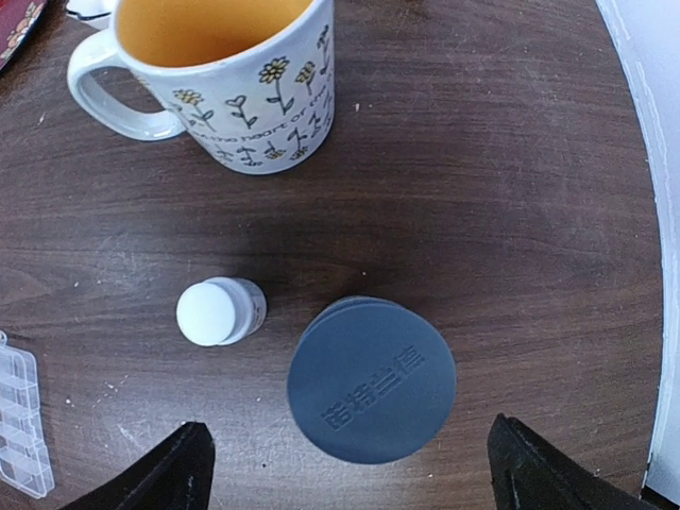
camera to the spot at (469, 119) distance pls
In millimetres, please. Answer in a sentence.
Its depth is about 221 mm.

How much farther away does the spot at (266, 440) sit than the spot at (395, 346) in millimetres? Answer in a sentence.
My estimate is 99 mm.

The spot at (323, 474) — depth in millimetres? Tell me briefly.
Roughly 199 mm.

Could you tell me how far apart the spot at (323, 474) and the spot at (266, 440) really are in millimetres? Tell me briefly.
Just about 43 mm.

